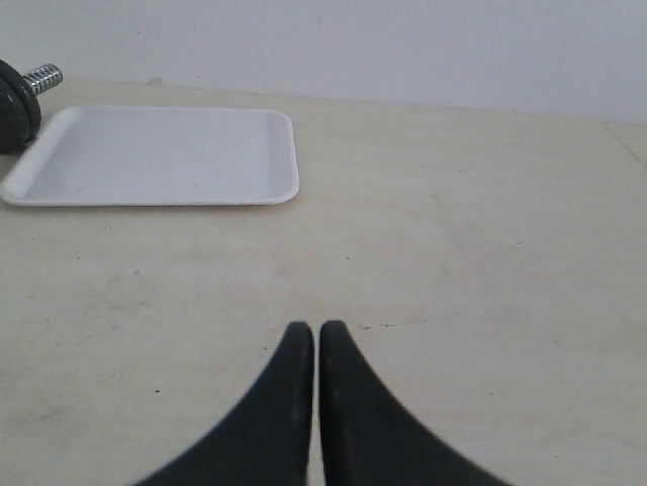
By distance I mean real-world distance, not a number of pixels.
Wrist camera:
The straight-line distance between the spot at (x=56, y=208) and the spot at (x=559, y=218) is 45.8 centimetres.
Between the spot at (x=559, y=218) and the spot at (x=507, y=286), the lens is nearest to the spot at (x=507, y=286).
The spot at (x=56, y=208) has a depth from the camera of 43.5 centimetres.
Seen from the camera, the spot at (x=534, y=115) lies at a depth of 67.8 centimetres.
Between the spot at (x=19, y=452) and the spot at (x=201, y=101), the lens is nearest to the spot at (x=19, y=452).
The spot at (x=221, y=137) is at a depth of 56.1 centimetres.
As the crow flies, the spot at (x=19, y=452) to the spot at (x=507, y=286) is 33.8 centimetres.
